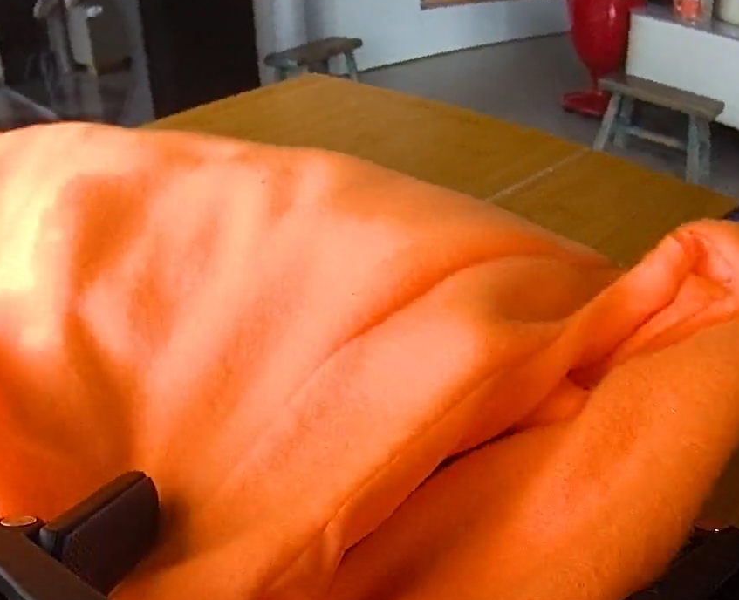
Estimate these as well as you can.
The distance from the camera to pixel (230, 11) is 5.3 feet.
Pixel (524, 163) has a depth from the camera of 1.3 feet.
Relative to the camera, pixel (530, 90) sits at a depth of 7.9 feet.
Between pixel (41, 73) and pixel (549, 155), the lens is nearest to pixel (549, 155).
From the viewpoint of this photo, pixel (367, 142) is 1.3 feet away.
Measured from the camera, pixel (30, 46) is 4.2 feet away.
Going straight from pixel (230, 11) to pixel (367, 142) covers 4.7 feet.
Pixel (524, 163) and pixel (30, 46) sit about 4.4 feet from each other.
